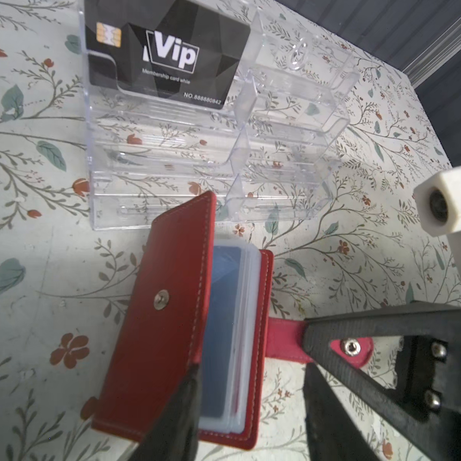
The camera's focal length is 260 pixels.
Question: If the arm jogs its gripper a bit to the left in the camera image, does that move it away from or toward the black VIP card at 168,53?
Answer: Toward

Question: Which direction in the camera image, right or left, would you advise sending the gripper so it ends up farther from the black VIP card at 168,53?
Answer: Right

